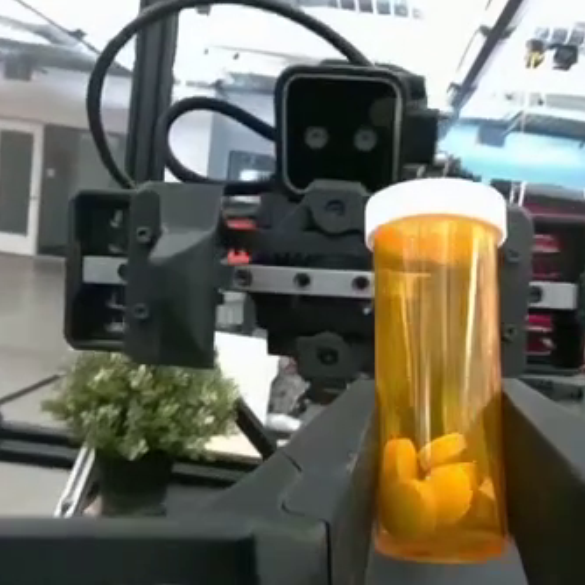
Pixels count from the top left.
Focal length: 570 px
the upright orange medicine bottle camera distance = 0.096 meters
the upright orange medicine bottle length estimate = 0.066 meters
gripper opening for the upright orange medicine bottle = 0.022 meters
